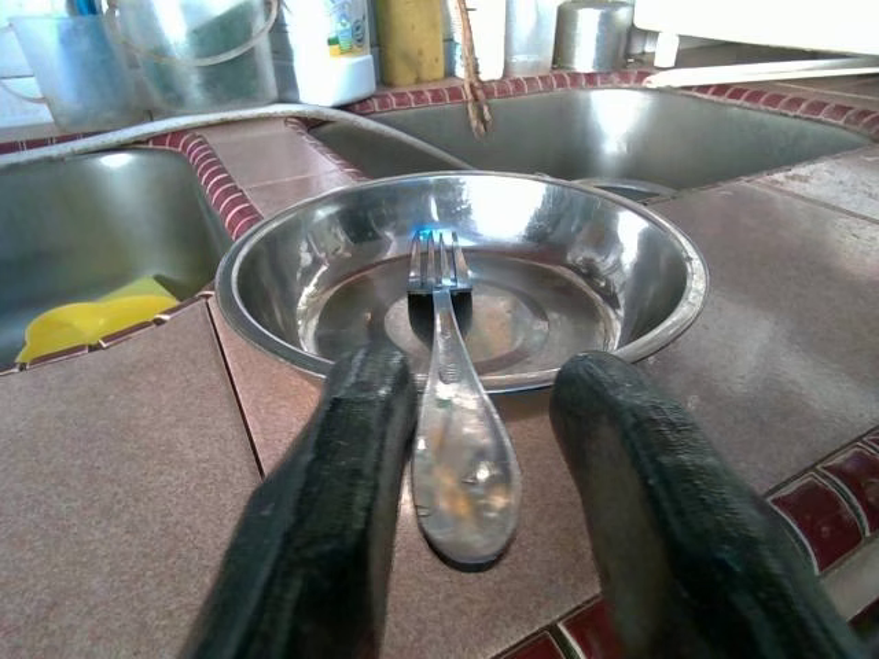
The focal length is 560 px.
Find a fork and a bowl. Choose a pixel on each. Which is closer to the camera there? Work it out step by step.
Fork: pixel (464, 467), depth ≈ 9.9 cm
Bowl: pixel (578, 268), depth ≈ 21.0 cm
Comparison: 9.9 < 21.0
Answer: fork
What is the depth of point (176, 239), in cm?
46.2
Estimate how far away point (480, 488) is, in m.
0.096
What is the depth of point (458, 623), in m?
0.105
